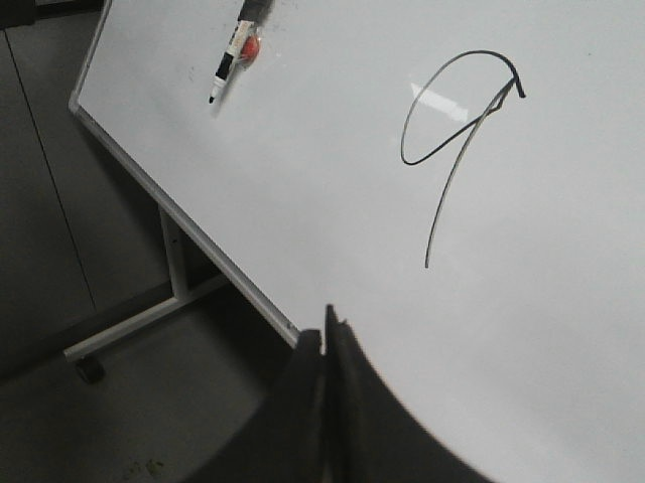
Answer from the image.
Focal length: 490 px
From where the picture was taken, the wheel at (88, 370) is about 1.18 metres away.
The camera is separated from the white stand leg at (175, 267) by 1.22 metres.
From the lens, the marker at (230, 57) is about 0.54 metres away.
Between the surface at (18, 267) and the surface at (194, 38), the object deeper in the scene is the surface at (18, 267).
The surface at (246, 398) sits 1.20 metres from the camera.
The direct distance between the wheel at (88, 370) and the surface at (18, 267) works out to 0.33 metres.
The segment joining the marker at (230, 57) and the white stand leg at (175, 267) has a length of 0.78 metres.
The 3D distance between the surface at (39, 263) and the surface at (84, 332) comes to 0.27 metres.
